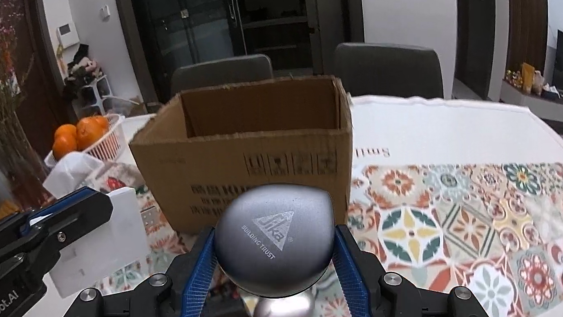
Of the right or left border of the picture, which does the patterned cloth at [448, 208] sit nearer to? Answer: right
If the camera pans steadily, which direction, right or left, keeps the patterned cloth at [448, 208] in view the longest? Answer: right
